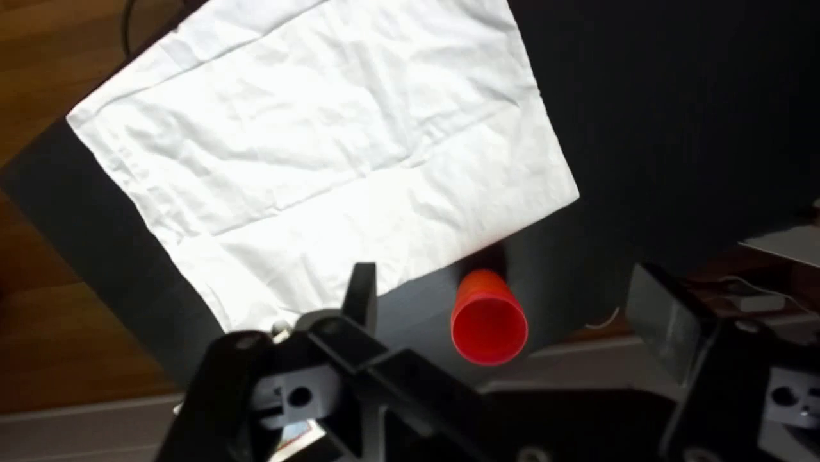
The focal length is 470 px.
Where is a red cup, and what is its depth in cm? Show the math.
Pixel: (488, 321)
Endpoints: (451, 317), (524, 317)
Span in pixels = 524 - 451 = 73 px
Actual span: about 7.9 cm
Distance from the camera = focal length * actual span / span in pixels = 470 * 7.9 / 73 = 50.9 cm
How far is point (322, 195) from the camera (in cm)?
53.7
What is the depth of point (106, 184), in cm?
55.9
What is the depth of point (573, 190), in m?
0.523
